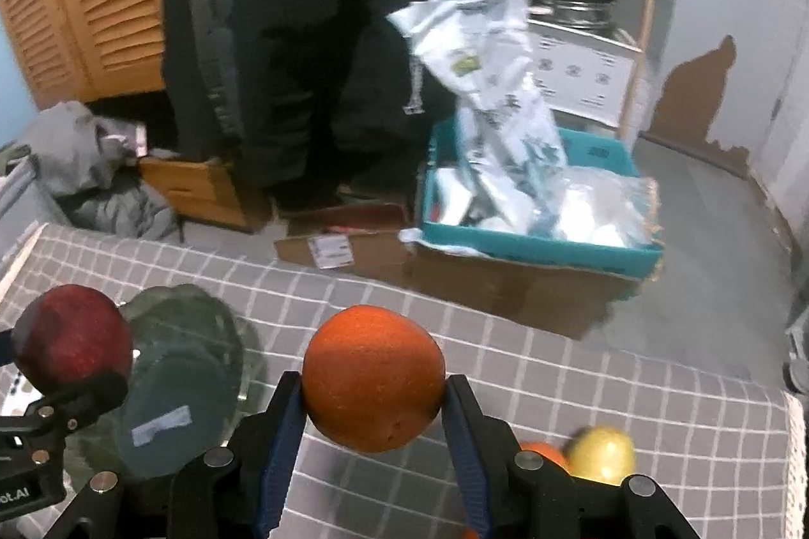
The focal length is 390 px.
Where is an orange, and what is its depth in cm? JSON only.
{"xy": [374, 368], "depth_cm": 10.2}
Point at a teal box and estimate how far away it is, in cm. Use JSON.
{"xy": [587, 151], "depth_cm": 60.2}
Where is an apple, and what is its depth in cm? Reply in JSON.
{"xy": [69, 336], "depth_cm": 13.5}
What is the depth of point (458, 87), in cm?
43.2
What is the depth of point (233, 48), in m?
0.461
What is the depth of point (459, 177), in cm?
57.8
